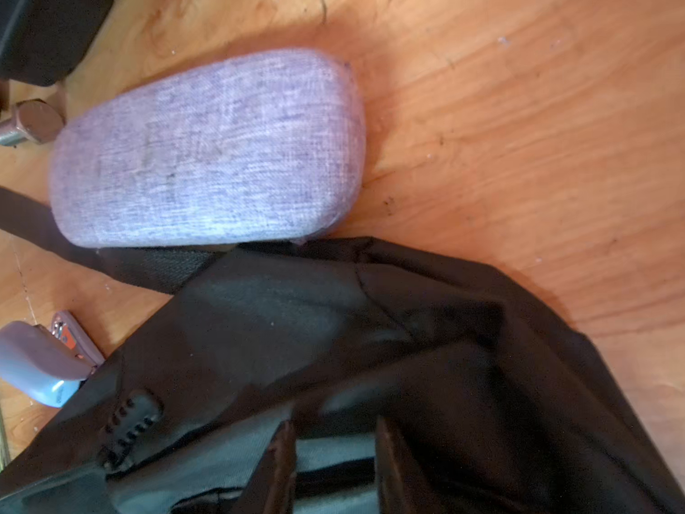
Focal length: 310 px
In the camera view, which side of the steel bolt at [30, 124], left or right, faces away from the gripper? Left.
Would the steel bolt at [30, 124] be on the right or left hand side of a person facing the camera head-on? Right.
